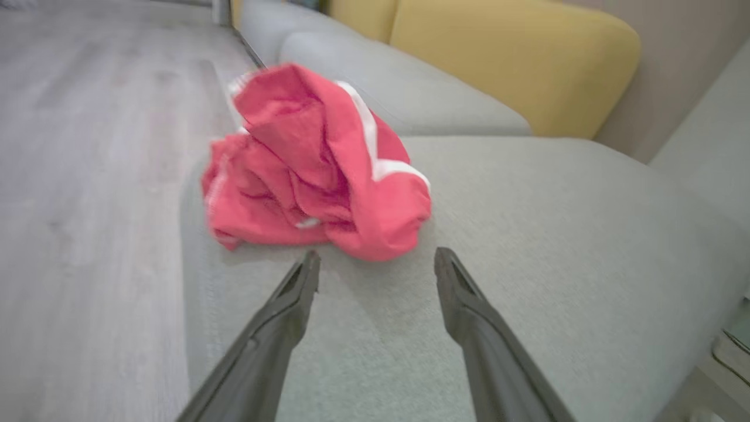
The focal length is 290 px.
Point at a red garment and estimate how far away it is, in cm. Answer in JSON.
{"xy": [311, 180], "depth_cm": 24.5}
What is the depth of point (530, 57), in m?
1.032
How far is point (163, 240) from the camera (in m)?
0.726
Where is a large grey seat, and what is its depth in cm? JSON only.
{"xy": [602, 255], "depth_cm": 36.9}
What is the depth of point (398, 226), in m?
0.217
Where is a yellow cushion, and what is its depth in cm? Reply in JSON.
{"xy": [545, 53], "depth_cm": 98.6}
